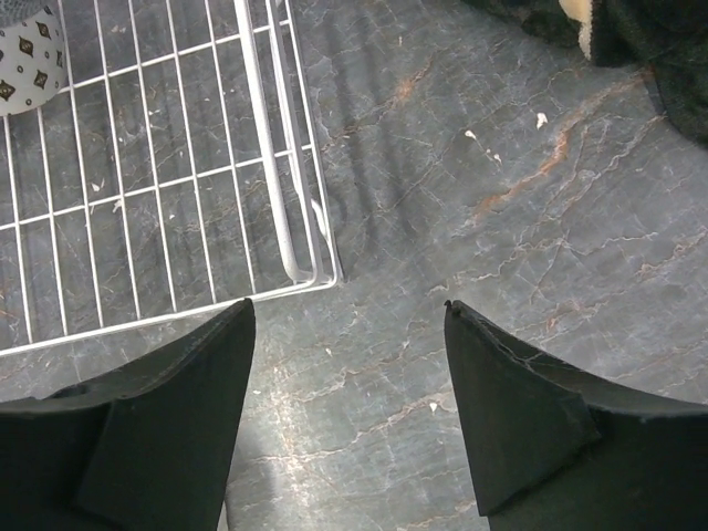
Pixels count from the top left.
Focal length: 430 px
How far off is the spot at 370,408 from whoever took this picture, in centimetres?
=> 29.4cm
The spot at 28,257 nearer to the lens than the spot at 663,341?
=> no
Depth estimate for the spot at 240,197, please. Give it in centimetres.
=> 31.7cm
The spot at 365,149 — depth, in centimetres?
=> 30.6cm
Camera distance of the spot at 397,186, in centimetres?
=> 30.1cm
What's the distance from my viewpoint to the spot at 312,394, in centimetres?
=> 30.0cm
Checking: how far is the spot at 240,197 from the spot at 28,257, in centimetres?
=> 18.2cm
